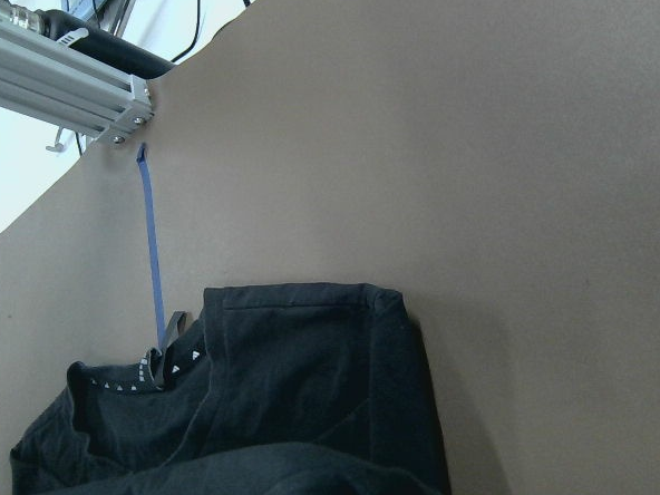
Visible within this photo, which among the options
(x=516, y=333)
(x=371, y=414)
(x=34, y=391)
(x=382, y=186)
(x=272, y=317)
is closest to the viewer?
(x=516, y=333)

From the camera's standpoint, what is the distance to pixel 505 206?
0.249 meters

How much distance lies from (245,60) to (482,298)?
0.837 feet

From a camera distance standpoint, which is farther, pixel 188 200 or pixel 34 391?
pixel 34 391

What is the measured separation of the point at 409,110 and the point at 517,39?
0.212 feet

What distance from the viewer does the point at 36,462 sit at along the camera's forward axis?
47.4 cm

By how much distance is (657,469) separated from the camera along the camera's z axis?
0.197 metres

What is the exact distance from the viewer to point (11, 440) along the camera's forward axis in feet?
1.742

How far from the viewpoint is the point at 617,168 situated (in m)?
0.221

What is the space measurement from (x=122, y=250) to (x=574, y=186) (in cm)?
37.0

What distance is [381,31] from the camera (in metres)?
0.312

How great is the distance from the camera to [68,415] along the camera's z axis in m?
0.450

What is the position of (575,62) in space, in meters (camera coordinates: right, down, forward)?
(0.114, -0.085, 0.239)

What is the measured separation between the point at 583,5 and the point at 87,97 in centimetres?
35.3

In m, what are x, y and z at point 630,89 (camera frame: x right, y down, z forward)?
(0.129, -0.068, 0.223)

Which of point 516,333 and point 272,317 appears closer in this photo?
point 516,333

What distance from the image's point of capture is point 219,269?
0.370m

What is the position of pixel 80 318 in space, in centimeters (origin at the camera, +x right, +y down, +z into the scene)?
(-23.4, 6.6, 48.1)

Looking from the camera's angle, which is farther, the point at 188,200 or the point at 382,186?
the point at 188,200

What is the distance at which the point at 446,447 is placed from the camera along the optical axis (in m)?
0.248

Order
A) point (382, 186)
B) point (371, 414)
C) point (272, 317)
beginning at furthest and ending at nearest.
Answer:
1. point (272, 317)
2. point (382, 186)
3. point (371, 414)

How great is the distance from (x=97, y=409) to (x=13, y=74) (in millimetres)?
270

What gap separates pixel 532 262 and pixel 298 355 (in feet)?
0.469
